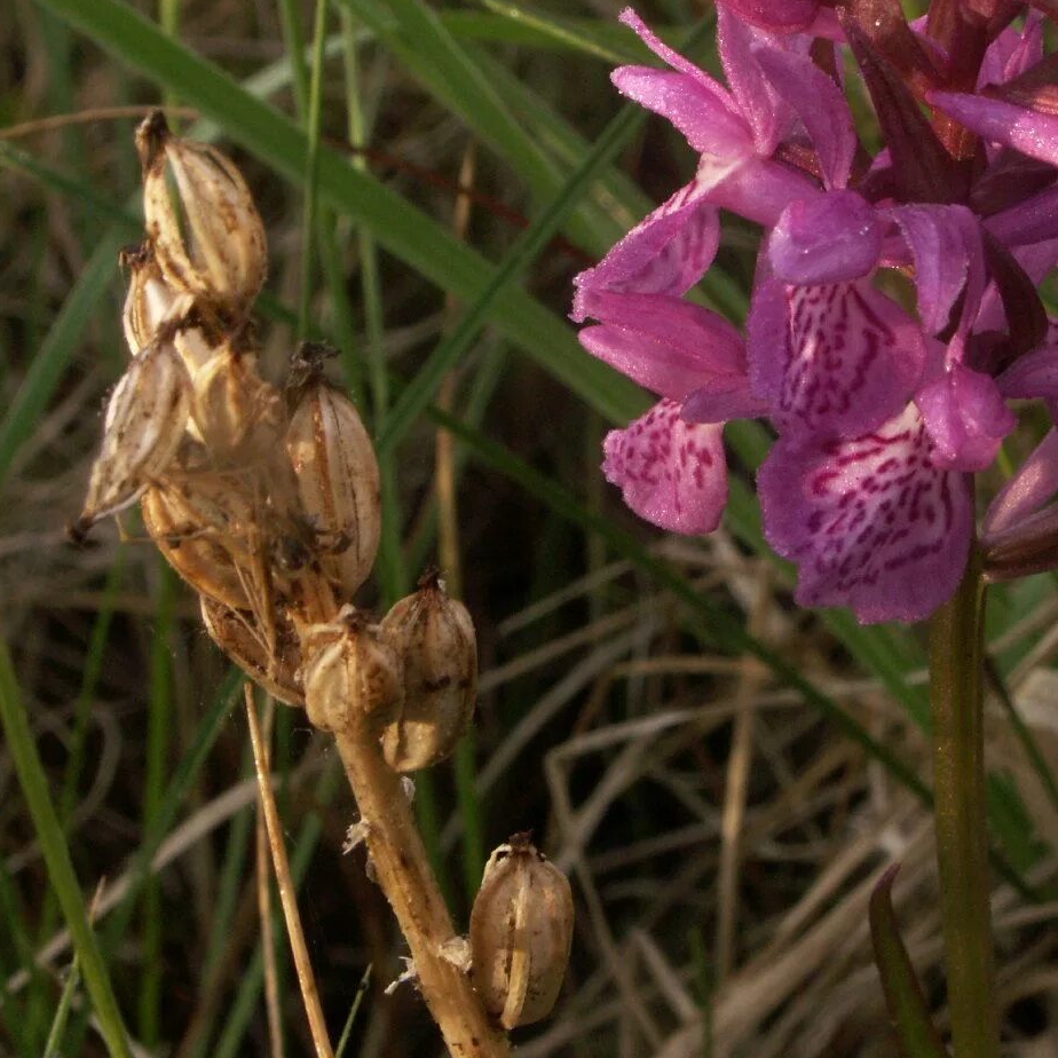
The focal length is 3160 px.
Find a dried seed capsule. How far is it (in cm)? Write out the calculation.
Pixel: (337, 484)
Opposite edges: (316, 380), (355, 592)
Apparent size = √((355 - 316)² + (592 - 380)²) = 216 px
Physical size ≈ 1.3 cm
Depth = focal length × physical size / apparent size = 3160 × 1.3 / 216 = 19.0 cm
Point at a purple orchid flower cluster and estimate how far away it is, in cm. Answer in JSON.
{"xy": [947, 228], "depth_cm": 18.8}
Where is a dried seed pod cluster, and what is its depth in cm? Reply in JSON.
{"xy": [307, 574], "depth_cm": 18.6}
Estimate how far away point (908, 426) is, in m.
0.20
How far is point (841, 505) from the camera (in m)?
0.19
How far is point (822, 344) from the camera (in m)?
0.19
